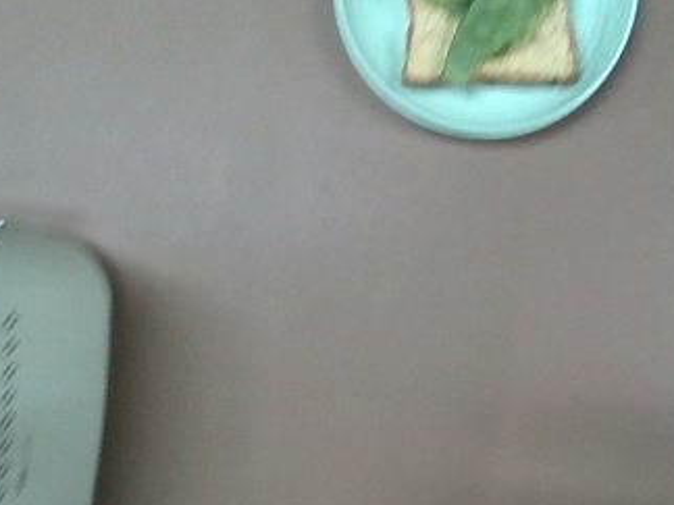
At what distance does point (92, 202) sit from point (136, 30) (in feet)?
0.402

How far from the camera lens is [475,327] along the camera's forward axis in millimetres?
551

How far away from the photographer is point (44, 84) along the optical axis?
596 mm

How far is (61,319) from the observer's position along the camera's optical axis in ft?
1.645

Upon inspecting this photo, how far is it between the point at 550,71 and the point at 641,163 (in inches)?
3.54

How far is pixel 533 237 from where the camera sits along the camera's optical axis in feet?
1.797

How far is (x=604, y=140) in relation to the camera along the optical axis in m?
0.543

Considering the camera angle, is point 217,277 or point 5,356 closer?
point 5,356

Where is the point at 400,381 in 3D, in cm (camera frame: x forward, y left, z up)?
(55.7, -4.5, -9.0)

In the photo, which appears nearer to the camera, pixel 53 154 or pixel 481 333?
pixel 481 333

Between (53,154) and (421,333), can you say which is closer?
(421,333)

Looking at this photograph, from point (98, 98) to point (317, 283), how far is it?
0.197 m

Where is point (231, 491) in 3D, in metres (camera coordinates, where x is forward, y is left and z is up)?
(0.571, 0.073, -0.169)

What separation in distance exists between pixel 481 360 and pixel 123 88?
1.019ft

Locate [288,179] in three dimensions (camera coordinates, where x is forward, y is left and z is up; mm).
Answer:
(572, 32, 49)

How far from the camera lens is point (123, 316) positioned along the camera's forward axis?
23.01 inches

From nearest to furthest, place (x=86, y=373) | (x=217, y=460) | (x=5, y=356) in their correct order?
(x=5, y=356), (x=86, y=373), (x=217, y=460)

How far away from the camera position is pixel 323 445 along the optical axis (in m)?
0.563

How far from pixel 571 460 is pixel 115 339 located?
330 mm

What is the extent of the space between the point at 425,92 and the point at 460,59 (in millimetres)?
38

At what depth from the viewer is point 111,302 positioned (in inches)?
23.02

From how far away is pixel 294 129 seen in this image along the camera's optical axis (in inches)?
22.54

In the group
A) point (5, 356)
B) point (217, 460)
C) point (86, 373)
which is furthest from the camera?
point (217, 460)
